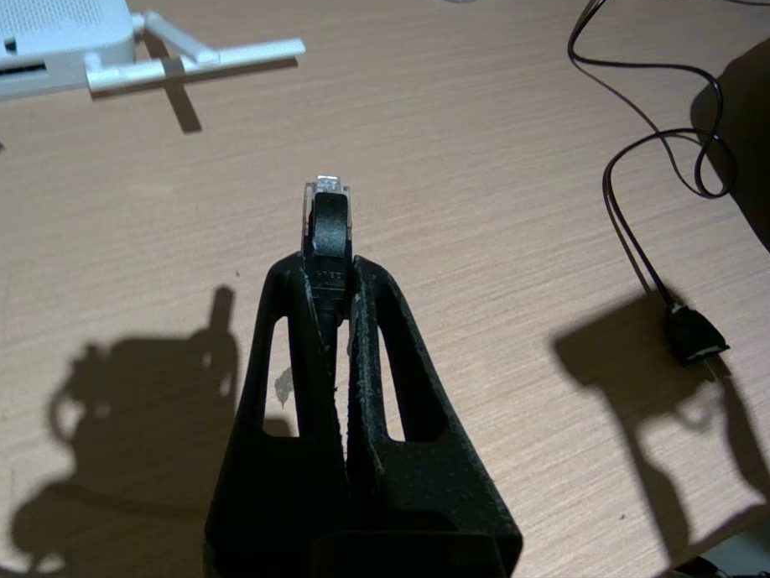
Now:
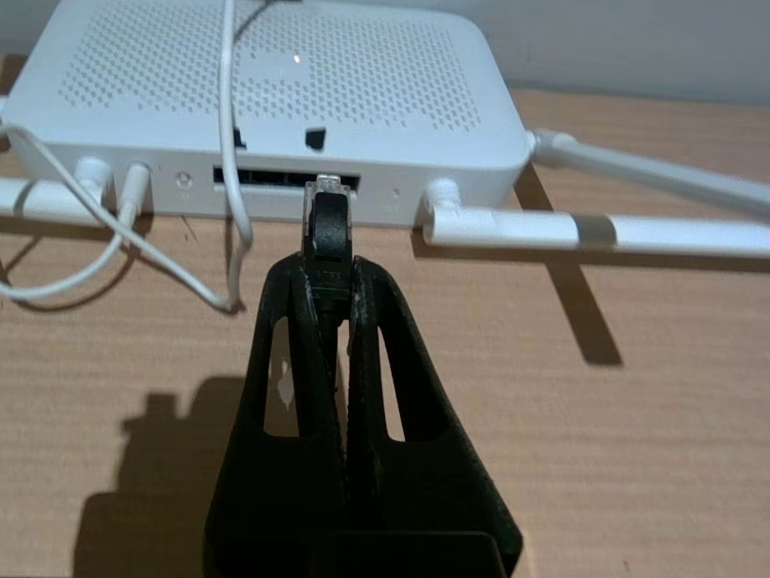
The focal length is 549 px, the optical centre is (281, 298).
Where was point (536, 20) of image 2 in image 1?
out of view
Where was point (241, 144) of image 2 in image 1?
out of view
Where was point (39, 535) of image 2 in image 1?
out of view
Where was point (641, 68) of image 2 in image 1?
out of view
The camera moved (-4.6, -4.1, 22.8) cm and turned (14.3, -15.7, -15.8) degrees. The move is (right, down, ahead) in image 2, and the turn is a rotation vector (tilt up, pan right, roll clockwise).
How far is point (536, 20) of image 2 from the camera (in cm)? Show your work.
Same point in image 1: out of view, so can't triangulate
Depth ≈ 27.9 cm
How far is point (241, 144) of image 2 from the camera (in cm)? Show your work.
Same point in image 1: out of view, so can't triangulate
Depth ≈ 19.9 cm
